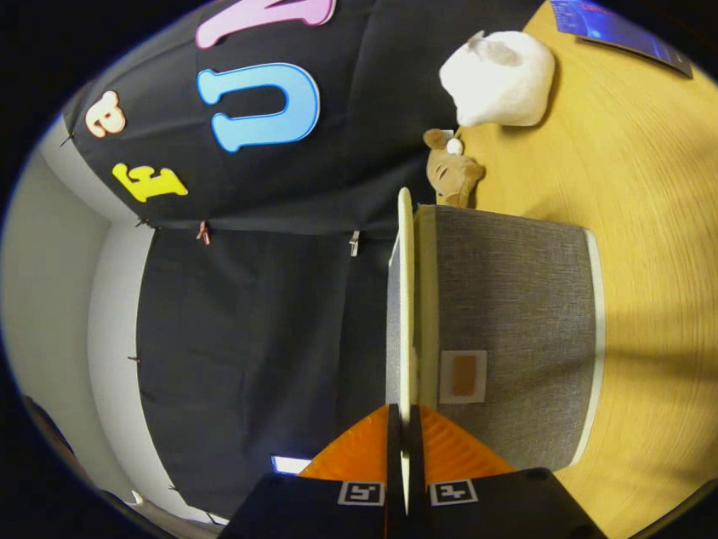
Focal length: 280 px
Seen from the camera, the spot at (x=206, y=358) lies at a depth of 102.8 centimetres.
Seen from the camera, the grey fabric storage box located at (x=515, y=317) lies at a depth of 16.9 centimetres.
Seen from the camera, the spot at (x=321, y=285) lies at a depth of 108.2 centimetres.
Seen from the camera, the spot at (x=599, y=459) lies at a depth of 12.4 centimetres.
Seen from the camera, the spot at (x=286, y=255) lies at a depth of 114.4 centimetres.
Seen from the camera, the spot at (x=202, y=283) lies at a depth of 115.9 centimetres.
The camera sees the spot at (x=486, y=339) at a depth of 16.4 centimetres.
